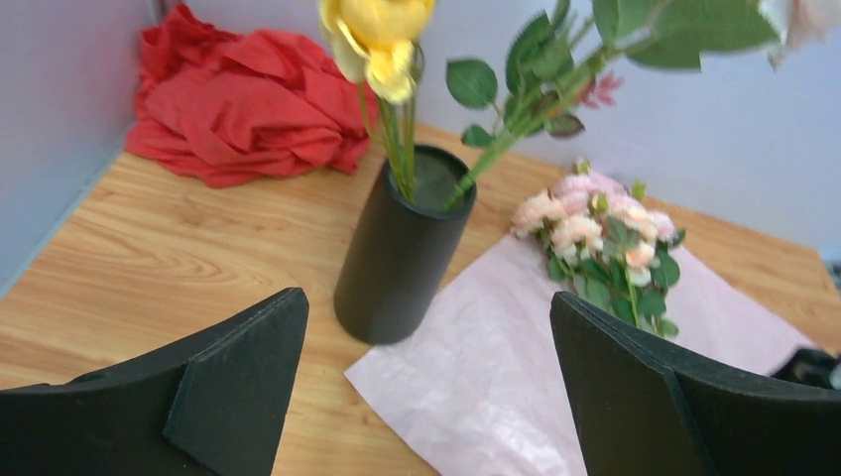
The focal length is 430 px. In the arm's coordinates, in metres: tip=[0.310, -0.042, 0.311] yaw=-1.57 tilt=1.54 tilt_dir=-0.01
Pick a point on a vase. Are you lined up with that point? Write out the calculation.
Vase: at (407, 235)
Spot straight below the gripper: (335, 463)
Gap right in the picture ≈ 0.013 m
Gap up in the picture ≈ 0.114 m
Picture right, in the arm's axes = (cos(yaw), sin(yaw)) = (cos(-1.57), sin(-1.57)) = (0.001, -1.000)
Picture up, in the arm's axes = (-sin(yaw), cos(yaw)) = (1.000, 0.001)
Move = gap right × picture right + gap up × picture up = 0.013 × (0.001, -1.000) + 0.114 × (1.000, 0.001) = (0.114, -0.013) m
Target = tip + move = (0.310, -0.042) + (0.114, -0.013) = (0.424, -0.055) m
Length of the move = √(0.114² + (-0.013)²) = 0.115 m
Lined up (within 0.02 m)? 0.115 ≥ 0.02, so no
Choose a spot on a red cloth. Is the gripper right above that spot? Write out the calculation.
Red cloth: at (246, 103)
Spot straight below the gripper: (335, 463)
Gap right in the picture ≈ -0.159 m
Gap up in the picture ≈ 0.332 m
Picture right, in the arm's axes = (cos(yaw), sin(yaw)) = (cos(-1.57), sin(-1.57)) = (0.001, -1.000)
Picture up, in the arm's axes = (-sin(yaw), cos(yaw)) = (1.000, 0.001)
Move = gap right × picture right + gap up × picture up = -0.159 × (0.001, -1.000) + 0.332 × (1.000, 0.001) = (0.332, 0.159) m
Target = tip + move = (0.310, -0.042) + (0.332, 0.159) = (0.642, 0.117) m
Length of the move = √(0.332² + 0.159²) = 0.368 m
Lined up (within 0.02 m)? 0.368 ≥ 0.02, so no
